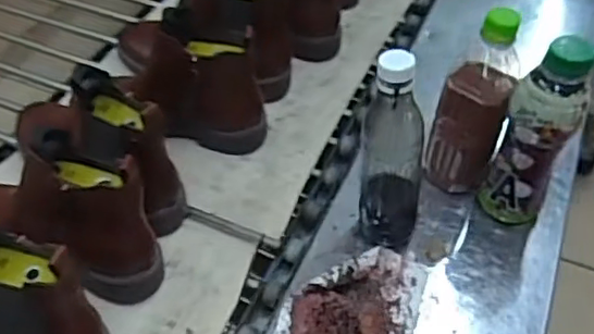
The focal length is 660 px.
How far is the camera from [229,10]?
2.498 feet

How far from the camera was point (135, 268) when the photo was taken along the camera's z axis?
611 millimetres

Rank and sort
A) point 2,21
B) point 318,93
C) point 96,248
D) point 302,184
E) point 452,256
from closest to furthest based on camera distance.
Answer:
1. point 96,248
2. point 452,256
3. point 302,184
4. point 318,93
5. point 2,21

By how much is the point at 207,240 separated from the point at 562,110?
0.369 metres

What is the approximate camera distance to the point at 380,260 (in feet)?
2.071

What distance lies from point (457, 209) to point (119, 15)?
23.97 inches

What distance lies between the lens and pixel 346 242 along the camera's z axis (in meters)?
0.673

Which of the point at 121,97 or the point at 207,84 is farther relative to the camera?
the point at 207,84

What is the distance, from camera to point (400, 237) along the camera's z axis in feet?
2.117

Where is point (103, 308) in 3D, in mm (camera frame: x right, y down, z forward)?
(-189, 138, 629)

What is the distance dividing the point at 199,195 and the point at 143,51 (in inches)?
9.52

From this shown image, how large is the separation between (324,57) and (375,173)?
31.5 cm

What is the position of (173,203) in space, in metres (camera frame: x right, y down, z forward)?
(-0.129, 0.039, 0.675)

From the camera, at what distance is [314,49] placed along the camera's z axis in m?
0.896

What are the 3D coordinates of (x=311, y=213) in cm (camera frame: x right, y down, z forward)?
(1.6, 5.3, 74.2)

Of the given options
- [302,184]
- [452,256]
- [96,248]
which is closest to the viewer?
[96,248]

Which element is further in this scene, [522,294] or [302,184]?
[302,184]

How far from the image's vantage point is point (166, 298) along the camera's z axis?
25.19 inches

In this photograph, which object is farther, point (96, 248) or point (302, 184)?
point (302, 184)

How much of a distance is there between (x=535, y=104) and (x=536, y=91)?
1.2cm

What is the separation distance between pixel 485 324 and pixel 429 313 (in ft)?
0.168

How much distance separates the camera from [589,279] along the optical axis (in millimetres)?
1460

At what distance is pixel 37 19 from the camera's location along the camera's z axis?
974mm
